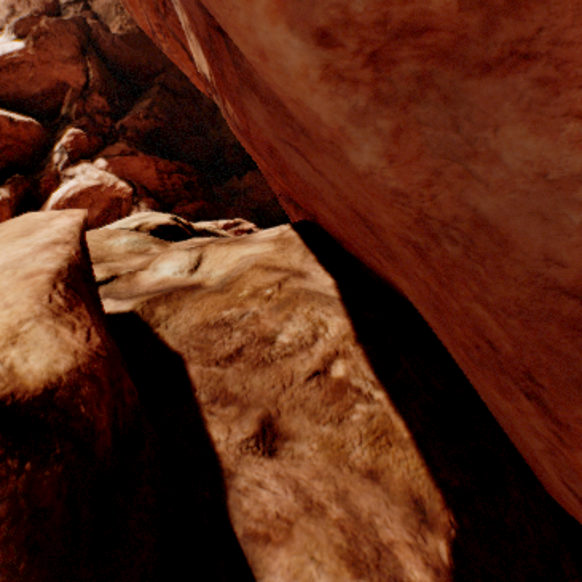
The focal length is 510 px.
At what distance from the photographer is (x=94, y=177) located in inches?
749

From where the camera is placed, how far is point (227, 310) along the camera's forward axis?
6768 millimetres

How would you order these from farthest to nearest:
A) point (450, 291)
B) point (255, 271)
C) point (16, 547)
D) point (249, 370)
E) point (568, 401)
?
point (255, 271), point (249, 370), point (450, 291), point (568, 401), point (16, 547)

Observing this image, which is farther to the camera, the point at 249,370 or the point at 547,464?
the point at 249,370

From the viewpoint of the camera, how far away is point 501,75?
2908 millimetres

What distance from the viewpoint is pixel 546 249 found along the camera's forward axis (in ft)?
11.1

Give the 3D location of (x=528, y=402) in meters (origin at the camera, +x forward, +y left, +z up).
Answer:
(4.24, -1.70, -0.76)

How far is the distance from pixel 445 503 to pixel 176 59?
33.6 ft

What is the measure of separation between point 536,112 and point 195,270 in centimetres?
567

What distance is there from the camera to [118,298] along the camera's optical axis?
282 inches

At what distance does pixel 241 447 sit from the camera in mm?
5834

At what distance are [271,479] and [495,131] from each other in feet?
12.9

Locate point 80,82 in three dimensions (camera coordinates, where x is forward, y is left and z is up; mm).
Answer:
(19467, 8893, 8798)

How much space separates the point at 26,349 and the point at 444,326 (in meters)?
3.52

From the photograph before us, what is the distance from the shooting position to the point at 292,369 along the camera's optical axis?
6.33 m

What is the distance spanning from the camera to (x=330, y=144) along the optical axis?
4.19 metres

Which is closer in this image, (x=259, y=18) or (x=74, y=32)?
(x=259, y=18)

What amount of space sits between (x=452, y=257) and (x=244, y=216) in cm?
1921

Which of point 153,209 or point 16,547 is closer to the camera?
point 16,547

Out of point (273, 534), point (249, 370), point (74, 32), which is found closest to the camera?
point (273, 534)

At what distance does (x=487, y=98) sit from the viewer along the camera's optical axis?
3.06 meters

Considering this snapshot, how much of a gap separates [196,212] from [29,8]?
1822 centimetres

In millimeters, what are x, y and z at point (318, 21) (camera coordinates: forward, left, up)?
(2992, -170, 1677)
